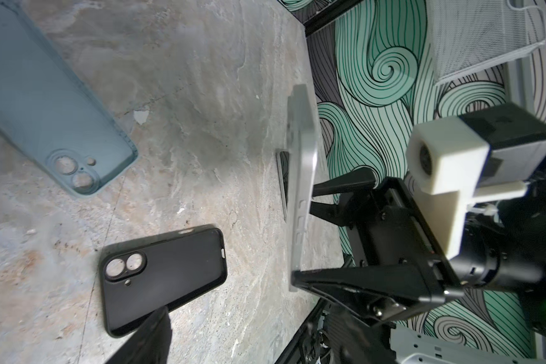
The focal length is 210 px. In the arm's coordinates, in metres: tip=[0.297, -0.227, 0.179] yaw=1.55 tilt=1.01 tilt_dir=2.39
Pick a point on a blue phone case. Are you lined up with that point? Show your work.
Blue phone case: at (26, 95)
Where the gripper would land if lowered vertically: (118, 277)
Error right in the picture ≈ -0.086 m
Error up in the picture ≈ 0.143 m
Picture right, in the arm's axes = (cos(yaw), sin(yaw)) = (cos(1.55), sin(1.55)) = (0.021, 1.000)
Picture up, in the arm's axes = (-sin(yaw), cos(yaw)) = (-1.000, 0.021)
Move = error right × picture right + error up × picture up = -0.086 × (0.021, 1.000) + 0.143 × (-1.000, 0.021) = (-0.145, -0.083) m
New position = tip + move = (0.297, -0.227) + (-0.145, -0.083) = (0.152, -0.310) m
Length of the move = √((-0.145)² + (-0.083)²) = 0.167 m
Lined up (within 0.02 m)? 0.167 ≥ 0.02, so no
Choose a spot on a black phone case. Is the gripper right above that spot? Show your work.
Black phone case: at (164, 274)
Where the gripper would land if lowered vertically: (118, 277)
Error right in the picture ≈ 0.048 m
Error up in the picture ≈ -0.001 m
Picture right, in the arm's axes = (cos(yaw), sin(yaw)) = (cos(1.55), sin(1.55)) = (0.021, 1.000)
Picture up, in the arm's axes = (-sin(yaw), cos(yaw)) = (-1.000, 0.021)
Move = error right × picture right + error up × picture up = 0.048 × (0.021, 1.000) + (-0.001) × (-1.000, 0.021) = (0.002, 0.048) m
New position = tip + move = (0.297, -0.227) + (0.002, 0.048) = (0.299, -0.179) m
Length of the move = √(0.002² + 0.048²) = 0.048 m
Lined up (within 0.02 m)? 0.048 ≥ 0.02, so no
